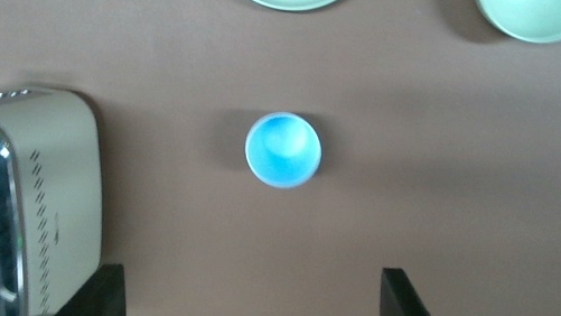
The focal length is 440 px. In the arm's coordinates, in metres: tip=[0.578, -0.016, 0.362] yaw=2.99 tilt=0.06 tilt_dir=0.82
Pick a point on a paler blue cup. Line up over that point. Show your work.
Paler blue cup: at (283, 150)
Going straight down, the gripper lands at: (282, 137)
Gap right in the picture ~ 0.000 m
Gap up in the picture ~ -0.015 m
Picture right, in the arm's axes = (cos(yaw), sin(yaw)) = (cos(2.99), sin(2.99)) = (-0.989, 0.151)
Picture up, in the arm's axes = (-sin(yaw), cos(yaw)) = (-0.151, -0.989)
Move = gap right * picture right + gap up * picture up = 0.000 * (-0.989, 0.151) + (-0.015) * (-0.151, -0.989) = (0.002, 0.015) m
Target = tip + move = (0.578, -0.016) + (0.002, 0.015) = (0.580, -0.001) m
Distance to move = sqrt(0.002**2 + 0.015**2) = 0.015 m
Lined up before the move (within 0.02 m)? 0.015 < 0.02, so yes
